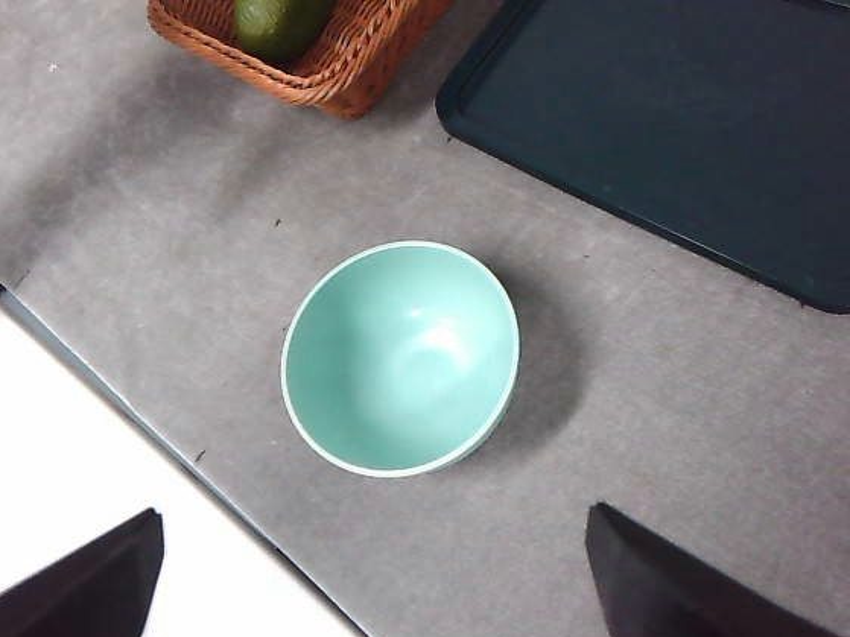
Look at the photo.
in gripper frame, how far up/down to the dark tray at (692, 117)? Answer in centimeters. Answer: up 6.1cm
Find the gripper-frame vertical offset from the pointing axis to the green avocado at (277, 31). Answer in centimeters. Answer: up 11.2cm
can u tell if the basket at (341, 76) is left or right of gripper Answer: left
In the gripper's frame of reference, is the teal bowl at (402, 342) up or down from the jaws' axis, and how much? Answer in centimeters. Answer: down 5.8cm
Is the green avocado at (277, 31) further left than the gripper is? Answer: yep
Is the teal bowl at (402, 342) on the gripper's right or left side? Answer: right
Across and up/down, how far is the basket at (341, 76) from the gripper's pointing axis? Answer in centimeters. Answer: left 2.0cm; up 8.3cm
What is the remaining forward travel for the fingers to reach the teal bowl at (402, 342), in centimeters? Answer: approx. 26.1cm
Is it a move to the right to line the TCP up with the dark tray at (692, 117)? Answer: yep
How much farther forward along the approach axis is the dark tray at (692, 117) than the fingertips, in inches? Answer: approx. 11.6in
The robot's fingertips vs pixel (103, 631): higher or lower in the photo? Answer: higher
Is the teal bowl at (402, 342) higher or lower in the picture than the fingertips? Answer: higher
